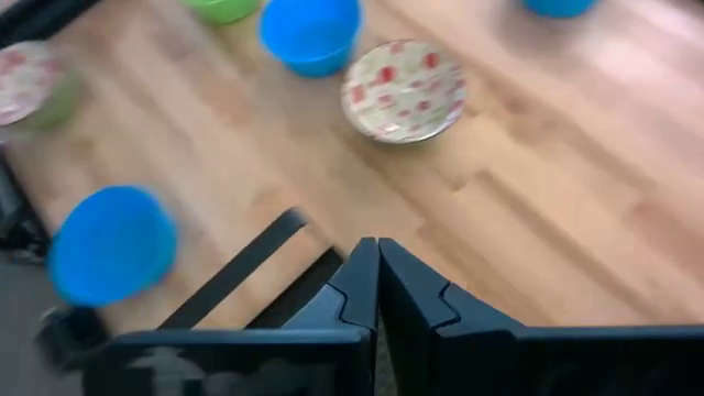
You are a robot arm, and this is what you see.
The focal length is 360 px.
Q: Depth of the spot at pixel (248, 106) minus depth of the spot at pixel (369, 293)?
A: 36.8 cm
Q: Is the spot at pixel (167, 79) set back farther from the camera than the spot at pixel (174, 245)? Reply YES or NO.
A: YES
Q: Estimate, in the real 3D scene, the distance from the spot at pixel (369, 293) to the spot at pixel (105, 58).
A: 58.6 cm
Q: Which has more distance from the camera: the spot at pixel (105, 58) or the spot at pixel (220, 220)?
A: The spot at pixel (105, 58)
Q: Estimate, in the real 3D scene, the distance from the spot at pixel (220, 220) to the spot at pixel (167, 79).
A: 21.7 cm
